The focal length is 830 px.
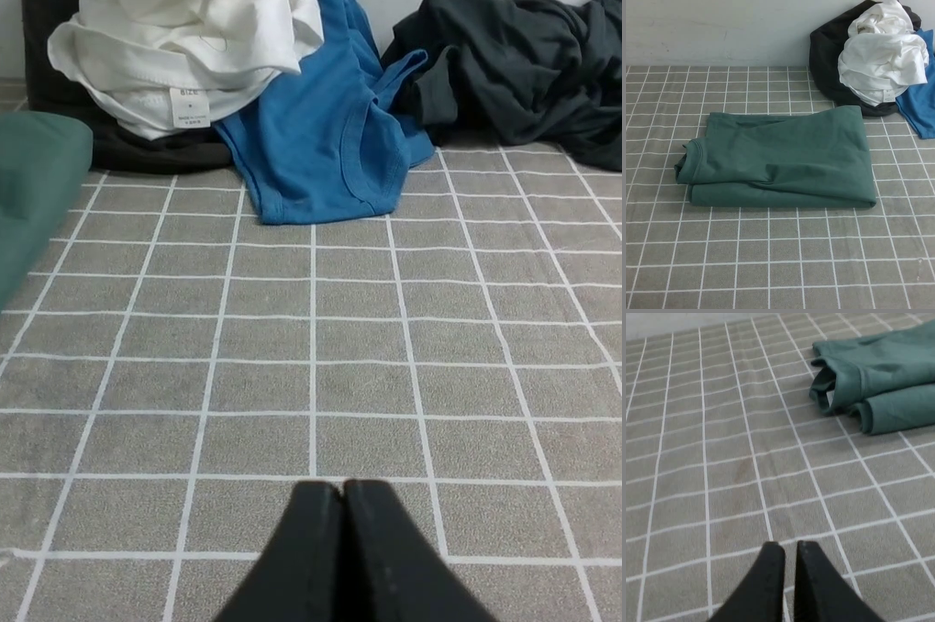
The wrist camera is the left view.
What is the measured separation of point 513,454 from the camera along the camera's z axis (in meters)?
0.36

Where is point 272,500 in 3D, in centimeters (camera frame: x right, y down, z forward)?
(-1.5, 7.4, 32.2)

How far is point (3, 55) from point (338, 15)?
305 mm

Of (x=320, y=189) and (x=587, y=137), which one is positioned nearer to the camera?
(x=320, y=189)

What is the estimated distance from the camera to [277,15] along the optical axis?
1.899 ft

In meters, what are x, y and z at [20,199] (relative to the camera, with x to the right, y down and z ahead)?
(-0.158, -0.061, 0.457)

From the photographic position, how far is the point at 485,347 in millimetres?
428

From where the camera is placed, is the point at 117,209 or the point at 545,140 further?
the point at 545,140

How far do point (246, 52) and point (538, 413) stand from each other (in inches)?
13.02

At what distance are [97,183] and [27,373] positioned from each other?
21.4 cm

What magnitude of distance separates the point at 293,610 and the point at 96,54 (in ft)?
1.84

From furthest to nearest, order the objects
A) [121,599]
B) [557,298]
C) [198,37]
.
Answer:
[198,37], [557,298], [121,599]

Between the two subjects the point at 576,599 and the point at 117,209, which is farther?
the point at 117,209

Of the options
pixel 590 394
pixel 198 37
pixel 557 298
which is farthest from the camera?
pixel 198 37

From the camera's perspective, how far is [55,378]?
38.0 centimetres

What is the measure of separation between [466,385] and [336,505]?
302mm

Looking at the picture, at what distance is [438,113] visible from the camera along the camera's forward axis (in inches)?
24.85

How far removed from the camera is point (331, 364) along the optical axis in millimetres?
403

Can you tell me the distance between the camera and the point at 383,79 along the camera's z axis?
0.65 meters

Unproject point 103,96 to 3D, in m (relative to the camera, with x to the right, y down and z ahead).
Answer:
(-0.140, -0.146, 0.570)

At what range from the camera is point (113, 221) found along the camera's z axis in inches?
20.35

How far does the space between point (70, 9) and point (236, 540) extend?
50.8 centimetres

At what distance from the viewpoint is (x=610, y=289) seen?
19.15 inches
